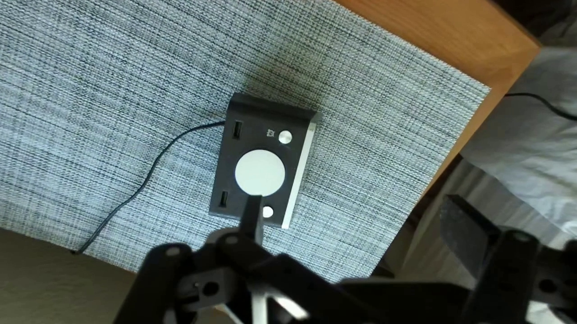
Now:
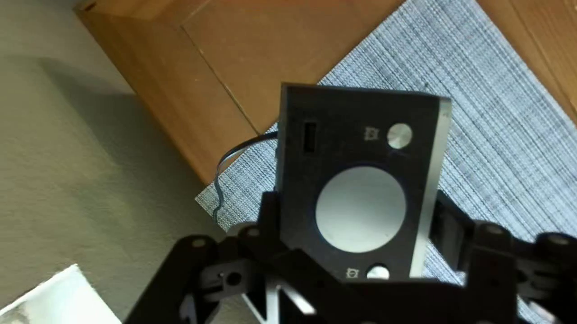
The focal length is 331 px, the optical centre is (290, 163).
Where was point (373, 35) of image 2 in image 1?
out of view
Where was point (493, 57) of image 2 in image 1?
out of view
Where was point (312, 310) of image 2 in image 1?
on the gripper
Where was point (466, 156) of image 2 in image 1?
[159, 28]
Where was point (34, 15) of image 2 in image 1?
out of view
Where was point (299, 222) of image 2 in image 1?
moved
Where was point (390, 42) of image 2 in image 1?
out of view
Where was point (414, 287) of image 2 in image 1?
on the gripper
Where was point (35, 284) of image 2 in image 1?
out of view
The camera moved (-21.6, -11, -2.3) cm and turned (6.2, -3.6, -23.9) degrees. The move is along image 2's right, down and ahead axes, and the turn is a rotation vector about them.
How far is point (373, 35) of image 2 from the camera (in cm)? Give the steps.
In image 1: out of view, so can't triangulate
Depth by eye: about 30.6 cm
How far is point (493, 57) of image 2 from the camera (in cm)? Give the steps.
In image 1: out of view, so can't triangulate
Depth by eye: about 30.1 cm
